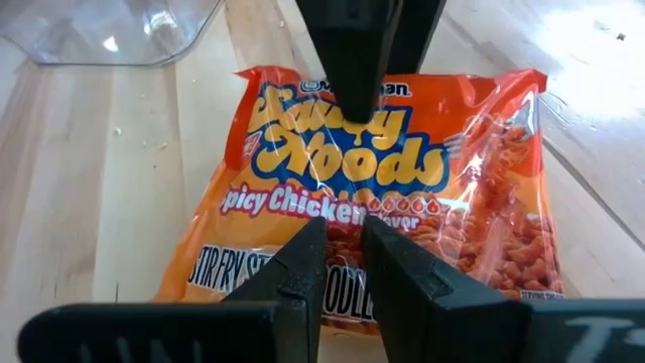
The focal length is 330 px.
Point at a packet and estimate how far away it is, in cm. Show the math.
Position in the image: (433, 167)
Edge pixels: (203, 199), (546, 203)
Span in pixels = √((546 - 203)² + (203 - 199)²) = 343 px
Physical span ≈ 11.6 cm
Distance from the camera = focal length × physical span / span in pixels = 330 × 11.6 / 343 = 11.2 cm
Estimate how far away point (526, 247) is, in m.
0.096
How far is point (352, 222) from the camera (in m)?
0.107
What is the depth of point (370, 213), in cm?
10.8
